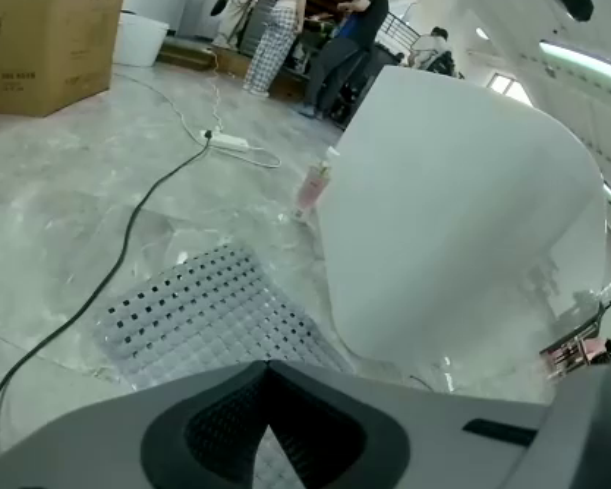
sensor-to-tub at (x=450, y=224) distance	354 millimetres
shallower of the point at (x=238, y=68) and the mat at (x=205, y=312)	the mat at (x=205, y=312)
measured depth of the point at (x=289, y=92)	2755 millimetres
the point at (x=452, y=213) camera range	356 millimetres
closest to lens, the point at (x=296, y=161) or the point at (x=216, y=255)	the point at (x=216, y=255)
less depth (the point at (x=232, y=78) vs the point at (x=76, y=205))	the point at (x=76, y=205)
